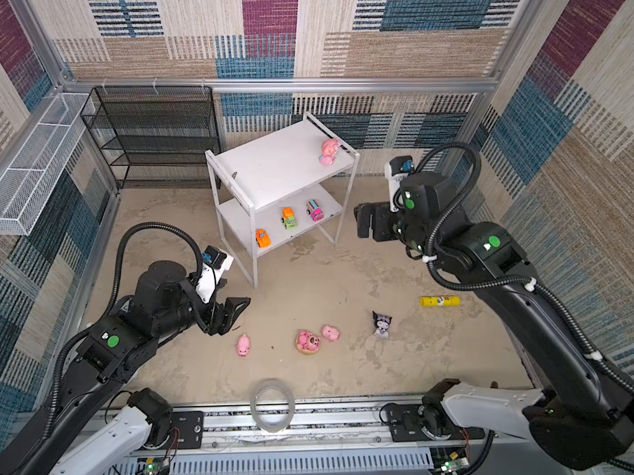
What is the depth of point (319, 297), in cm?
94.1
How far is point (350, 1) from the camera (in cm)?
81.7
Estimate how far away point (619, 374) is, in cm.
38.9
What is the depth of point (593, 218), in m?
0.70
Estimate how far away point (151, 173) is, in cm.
123.0
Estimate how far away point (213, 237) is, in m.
1.08
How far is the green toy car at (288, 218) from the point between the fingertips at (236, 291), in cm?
26.6
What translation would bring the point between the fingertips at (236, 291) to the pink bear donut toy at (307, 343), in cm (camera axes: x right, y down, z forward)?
16.1, 16.0, 14.7
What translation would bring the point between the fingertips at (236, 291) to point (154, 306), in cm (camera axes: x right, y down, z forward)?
-10.1, -2.3, -19.6
